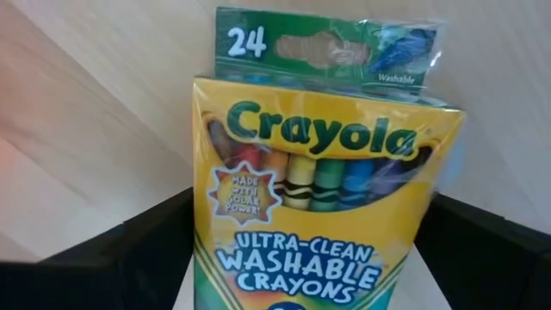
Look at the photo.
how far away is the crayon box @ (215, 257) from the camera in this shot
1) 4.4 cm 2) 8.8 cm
2
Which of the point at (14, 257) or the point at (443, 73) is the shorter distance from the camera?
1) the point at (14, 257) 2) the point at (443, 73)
2
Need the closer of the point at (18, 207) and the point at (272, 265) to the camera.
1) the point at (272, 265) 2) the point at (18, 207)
1
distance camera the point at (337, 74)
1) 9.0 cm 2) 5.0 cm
1
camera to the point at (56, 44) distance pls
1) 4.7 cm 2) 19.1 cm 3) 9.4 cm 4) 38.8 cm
3
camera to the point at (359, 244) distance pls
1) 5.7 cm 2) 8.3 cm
2
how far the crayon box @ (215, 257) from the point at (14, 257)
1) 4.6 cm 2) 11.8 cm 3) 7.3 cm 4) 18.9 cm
2
